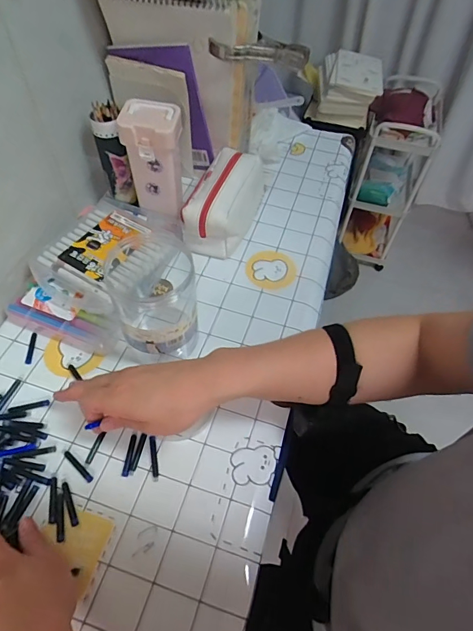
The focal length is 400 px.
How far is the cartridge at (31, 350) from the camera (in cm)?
53.5
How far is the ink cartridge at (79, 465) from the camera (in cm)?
45.3
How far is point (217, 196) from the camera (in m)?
0.625
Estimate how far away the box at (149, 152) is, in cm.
62.5
